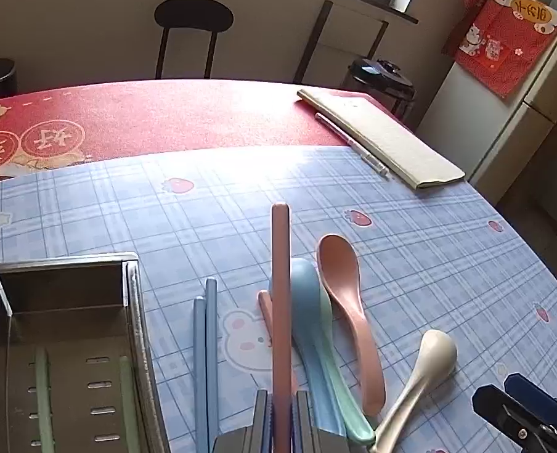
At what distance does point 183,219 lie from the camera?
0.31m

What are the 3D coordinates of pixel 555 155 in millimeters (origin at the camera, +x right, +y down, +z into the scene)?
(1705, -541, 1893)

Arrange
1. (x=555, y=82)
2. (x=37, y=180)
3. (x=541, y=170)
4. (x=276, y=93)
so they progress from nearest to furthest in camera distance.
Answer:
(x=37, y=180) → (x=276, y=93) → (x=555, y=82) → (x=541, y=170)

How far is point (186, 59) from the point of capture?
1.18 metres

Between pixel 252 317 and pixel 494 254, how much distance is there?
0.36 meters

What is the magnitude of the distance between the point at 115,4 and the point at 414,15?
51.86 inches

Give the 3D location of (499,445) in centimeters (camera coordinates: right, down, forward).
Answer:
(18.0, 16.5, 22.8)

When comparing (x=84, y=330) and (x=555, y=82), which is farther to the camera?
(x=555, y=82)

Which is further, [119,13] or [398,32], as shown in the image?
[398,32]

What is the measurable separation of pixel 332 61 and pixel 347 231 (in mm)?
1404

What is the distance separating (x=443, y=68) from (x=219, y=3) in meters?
1.39

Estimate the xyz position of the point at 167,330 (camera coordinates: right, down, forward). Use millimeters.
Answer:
(-71, 64, 227)

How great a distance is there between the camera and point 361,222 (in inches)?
15.16

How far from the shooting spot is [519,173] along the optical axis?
1.86 m

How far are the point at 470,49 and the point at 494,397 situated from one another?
192.1 centimetres

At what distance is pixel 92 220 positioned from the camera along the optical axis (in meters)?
0.28

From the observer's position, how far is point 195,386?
201 mm

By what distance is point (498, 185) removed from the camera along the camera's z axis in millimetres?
1840

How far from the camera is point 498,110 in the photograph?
152.7 cm

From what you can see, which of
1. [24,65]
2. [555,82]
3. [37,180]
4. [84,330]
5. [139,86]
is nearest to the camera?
[84,330]

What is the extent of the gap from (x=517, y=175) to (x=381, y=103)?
1.14 metres

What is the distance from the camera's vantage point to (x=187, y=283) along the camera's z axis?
0.26m

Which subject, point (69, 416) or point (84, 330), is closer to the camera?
point (69, 416)
